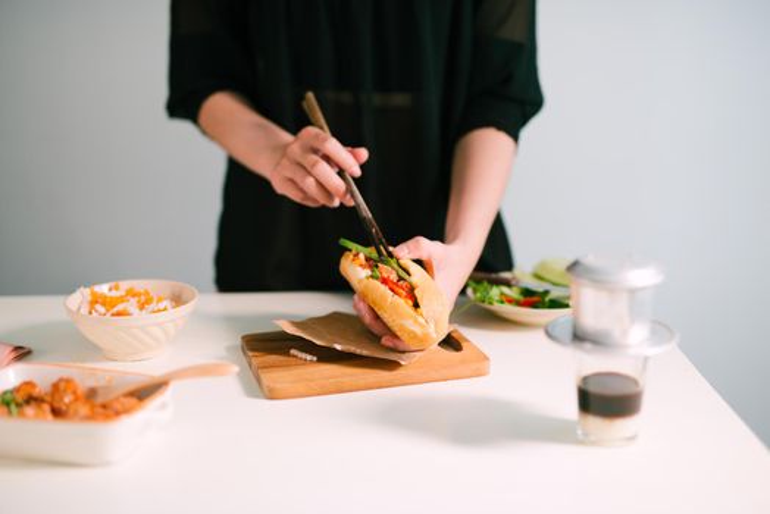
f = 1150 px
Estimate depth: the parchment paper at column 346, row 337. -> 126.0 cm
how wide would u say the crusty bread roll at column 398, row 309 is -> 7.0 cm
Estimate how far from the lens the crusty bread roll at column 398, row 309 is. -> 120.4 cm
From this vantage point, how far off is the wooden spoon at column 159, row 381? -> 105.0 cm
